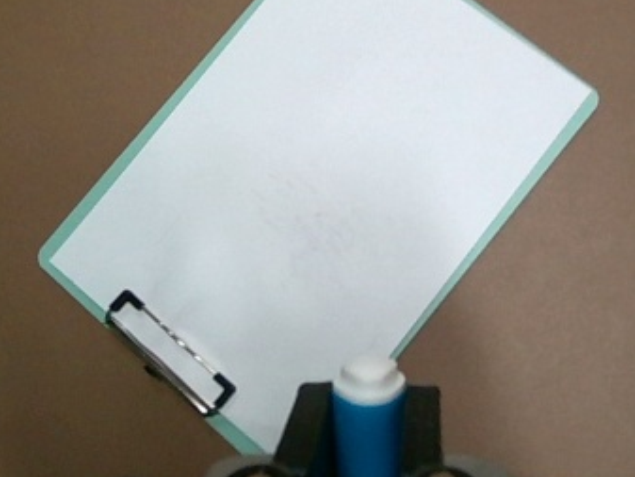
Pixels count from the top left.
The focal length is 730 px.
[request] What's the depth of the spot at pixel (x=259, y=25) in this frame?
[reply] I'd estimate 48.5 cm.
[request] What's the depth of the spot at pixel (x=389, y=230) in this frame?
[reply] I'd estimate 45.3 cm.
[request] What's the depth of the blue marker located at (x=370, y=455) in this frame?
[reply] I'd estimate 15.4 cm.
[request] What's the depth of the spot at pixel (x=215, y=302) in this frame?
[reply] I'd estimate 47.2 cm.
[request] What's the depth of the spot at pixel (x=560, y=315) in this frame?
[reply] I'd estimate 42.8 cm.
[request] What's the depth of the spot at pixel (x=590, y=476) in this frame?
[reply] I'd estimate 41.7 cm.
